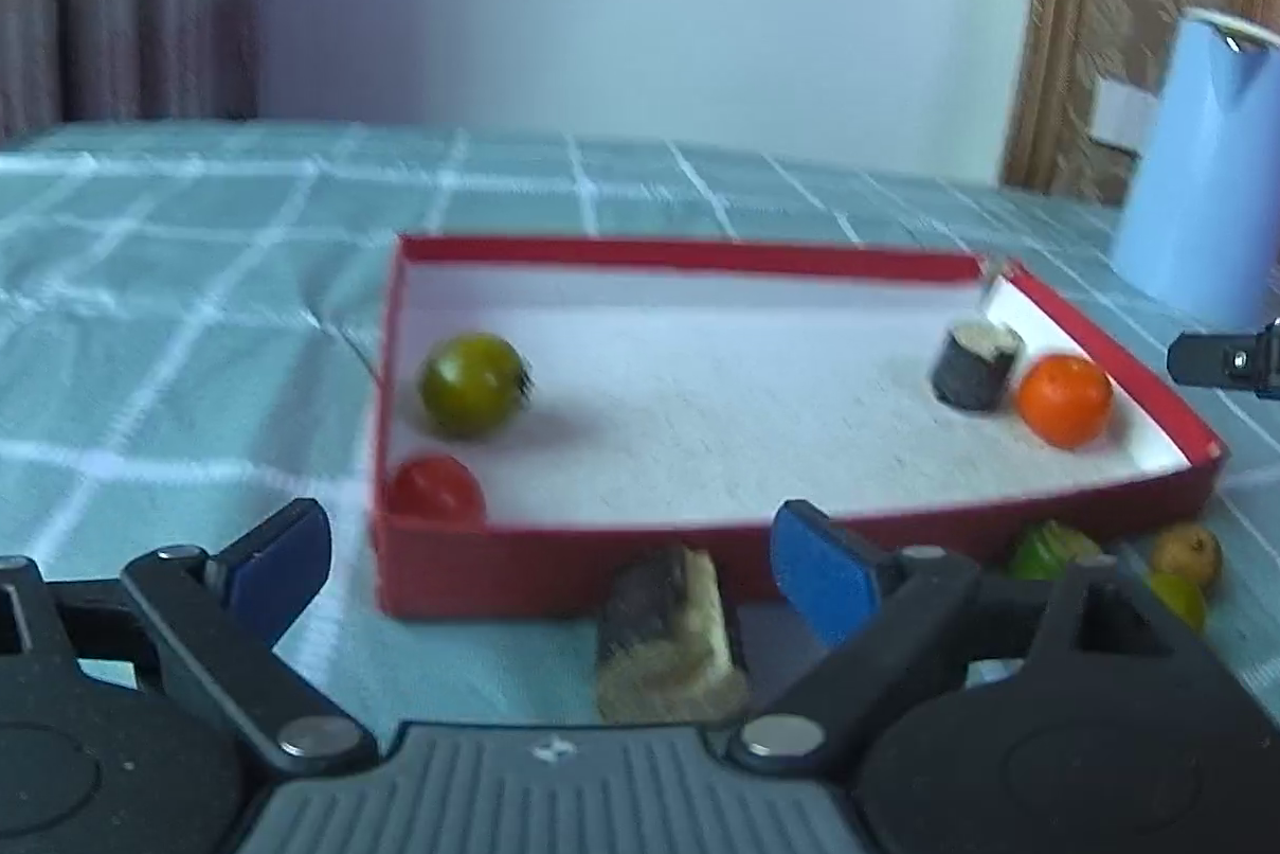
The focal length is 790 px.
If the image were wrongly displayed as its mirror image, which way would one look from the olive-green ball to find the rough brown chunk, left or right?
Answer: Left
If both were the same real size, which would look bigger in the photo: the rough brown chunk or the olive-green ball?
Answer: The rough brown chunk
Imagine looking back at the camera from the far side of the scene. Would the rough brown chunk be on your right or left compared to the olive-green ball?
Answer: Left
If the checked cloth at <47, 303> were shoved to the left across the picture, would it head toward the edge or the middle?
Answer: The edge
